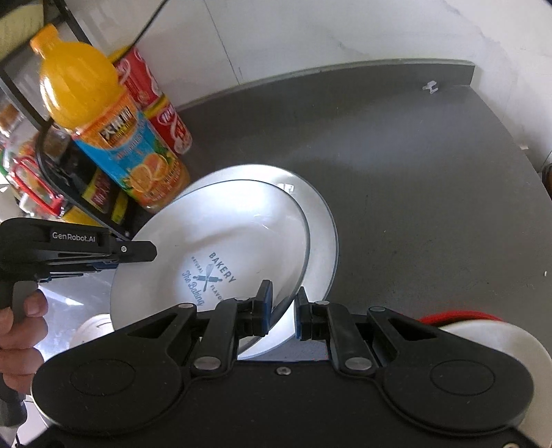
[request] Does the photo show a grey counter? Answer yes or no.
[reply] Yes
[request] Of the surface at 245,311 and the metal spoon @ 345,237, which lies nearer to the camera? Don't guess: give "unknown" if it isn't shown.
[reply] unknown
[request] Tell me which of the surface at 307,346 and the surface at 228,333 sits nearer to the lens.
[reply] The surface at 228,333
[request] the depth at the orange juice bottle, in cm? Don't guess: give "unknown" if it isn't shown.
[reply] 20.6 cm
